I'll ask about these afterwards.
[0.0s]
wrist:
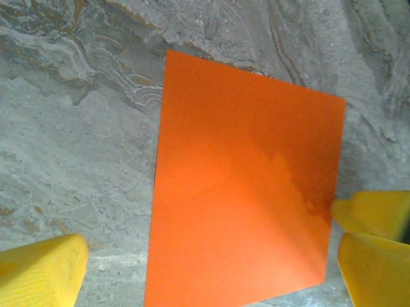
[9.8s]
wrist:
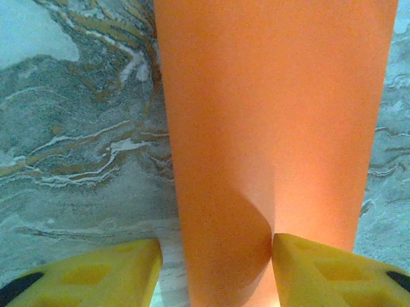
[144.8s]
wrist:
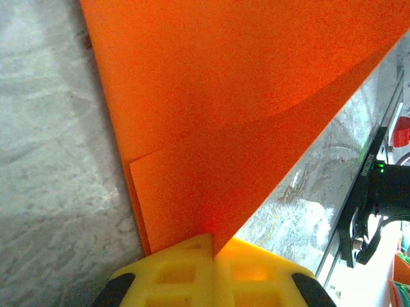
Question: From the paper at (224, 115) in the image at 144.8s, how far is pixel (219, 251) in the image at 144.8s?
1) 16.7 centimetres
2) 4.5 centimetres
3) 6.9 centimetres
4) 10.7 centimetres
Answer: 2

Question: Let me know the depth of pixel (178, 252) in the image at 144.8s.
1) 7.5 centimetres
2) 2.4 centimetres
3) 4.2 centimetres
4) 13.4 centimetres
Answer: 1

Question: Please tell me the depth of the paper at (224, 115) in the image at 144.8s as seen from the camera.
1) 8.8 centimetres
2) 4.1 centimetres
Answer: 1

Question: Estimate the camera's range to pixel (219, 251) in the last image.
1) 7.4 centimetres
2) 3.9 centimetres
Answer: 1

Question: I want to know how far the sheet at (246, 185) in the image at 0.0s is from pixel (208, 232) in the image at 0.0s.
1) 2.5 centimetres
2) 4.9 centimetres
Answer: 2

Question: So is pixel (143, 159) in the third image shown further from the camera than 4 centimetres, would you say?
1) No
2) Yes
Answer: 2

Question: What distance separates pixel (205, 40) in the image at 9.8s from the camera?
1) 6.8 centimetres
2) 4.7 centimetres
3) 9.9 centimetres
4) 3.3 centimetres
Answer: 1

